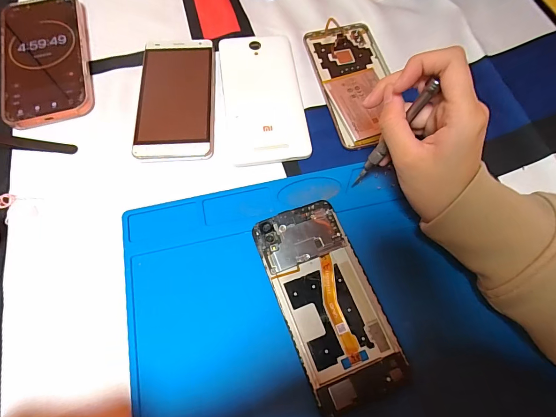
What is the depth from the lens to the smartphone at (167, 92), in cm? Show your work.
Edge pixels: (173, 42), (173, 158)
True span across the line of sight ≈ 11.5 cm
Span in pixels = 158 − 42 = 116 px
Focal length ≈ 330 px
Distance from the camera = focal length × true span ÷ span in pixels = 330 × 11.5 ÷ 116 = 32.7 cm
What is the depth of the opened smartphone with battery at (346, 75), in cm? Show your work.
Edge pixels: (329, 18), (376, 142)
True span across the line of sight ≈ 13.8 cm
Span in pixels = √((376 − 329)² + (142 − 18)²) = 133 px
Distance from the camera = focal length × true span ÷ span in pixels = 330 × 13.8 ÷ 133 = 34.2 cm
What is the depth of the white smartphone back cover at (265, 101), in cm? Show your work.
Edge pixels: (255, 37), (272, 163)
True span across the line of sight ≈ 12.6 cm
Span in pixels = √((272 − 255)² + (163 − 37)²) = 127 px
Distance from the camera = focal length × true span ÷ span in pixels = 330 × 12.6 ÷ 127 = 32.7 cm
